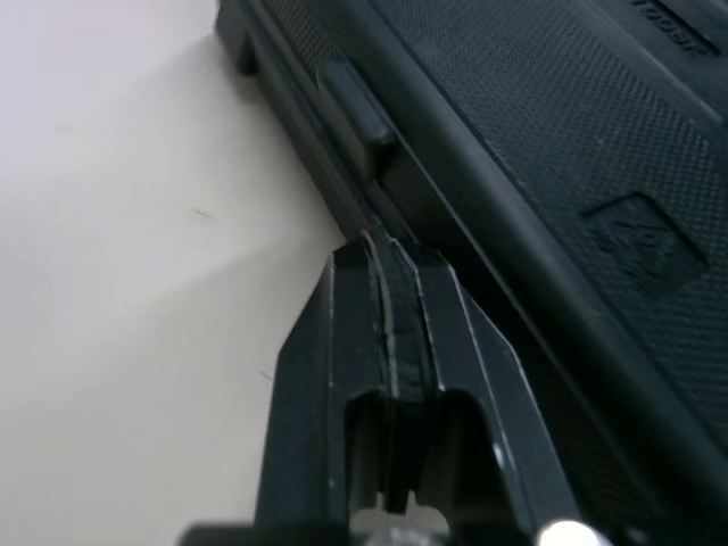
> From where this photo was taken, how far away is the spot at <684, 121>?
3.7 in or so.
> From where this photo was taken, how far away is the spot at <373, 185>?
4.1 in or so.
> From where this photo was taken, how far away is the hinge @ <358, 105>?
3.9 in or so.
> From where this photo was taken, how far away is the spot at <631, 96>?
3.8 in or so.
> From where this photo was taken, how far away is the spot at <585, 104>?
3.7 in or so.
